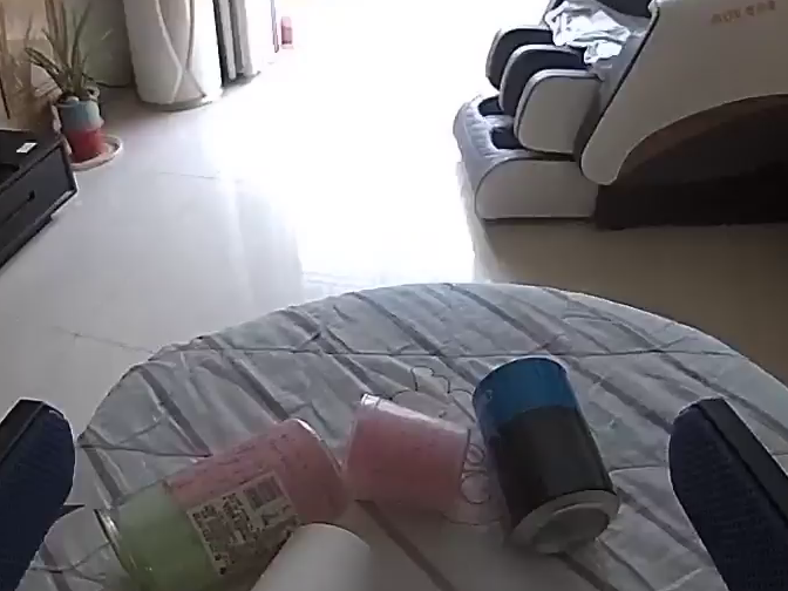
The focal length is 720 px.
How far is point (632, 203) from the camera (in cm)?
187.0
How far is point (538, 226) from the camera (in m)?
1.960
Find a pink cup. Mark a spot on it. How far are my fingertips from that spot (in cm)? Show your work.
Where the fingertips would meet: at (363, 385), depth: about 13.1 cm
Pink cup: at (405, 454), depth: about 38.9 cm
Ahead = object depth - fingertip depth = 38.9 - 13.1 = 25.8 cm
Right of the fingertips: about 2.3 cm
Down from the fingertips: about 11.0 cm
Distance = sqrt(ahead^2 + right^2 + down^2) = sqrt(25.8^2 + 2.3^2 + 11.0^2) = 28.1 cm
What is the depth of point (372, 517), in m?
0.404
